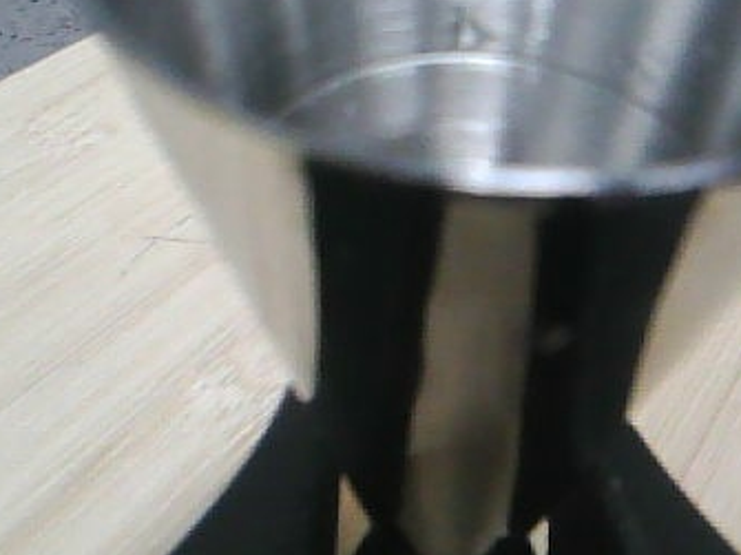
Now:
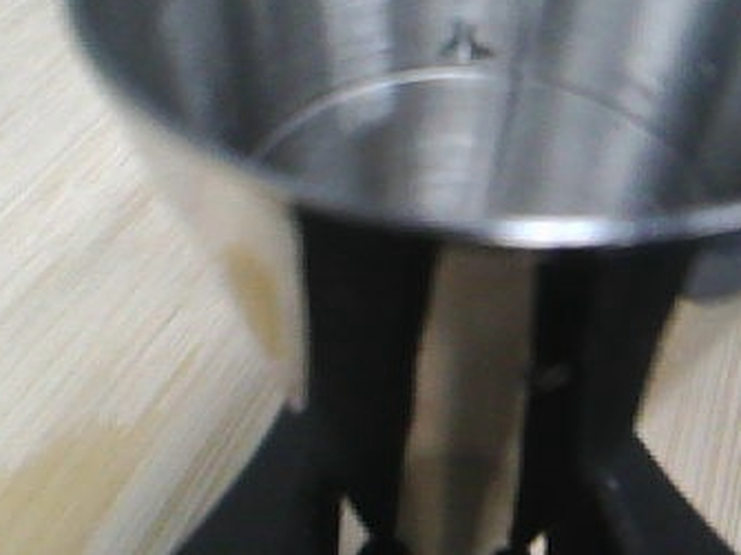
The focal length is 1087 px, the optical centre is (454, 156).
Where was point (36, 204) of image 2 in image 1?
hidden
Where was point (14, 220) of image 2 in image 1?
hidden
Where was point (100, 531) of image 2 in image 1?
hidden
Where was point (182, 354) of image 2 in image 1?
hidden
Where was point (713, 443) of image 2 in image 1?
out of view
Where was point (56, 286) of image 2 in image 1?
hidden
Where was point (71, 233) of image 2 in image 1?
hidden
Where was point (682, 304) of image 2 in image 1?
on the gripper
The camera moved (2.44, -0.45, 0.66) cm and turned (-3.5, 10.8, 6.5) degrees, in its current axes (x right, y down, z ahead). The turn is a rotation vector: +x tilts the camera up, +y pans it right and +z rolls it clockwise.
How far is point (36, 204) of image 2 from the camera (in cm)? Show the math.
Same point in image 1: hidden, so can't triangulate
Depth by eye ≈ 21.7 cm
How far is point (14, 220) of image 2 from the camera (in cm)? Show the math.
Same point in image 1: hidden, so can't triangulate
Depth by eye ≈ 21.2 cm
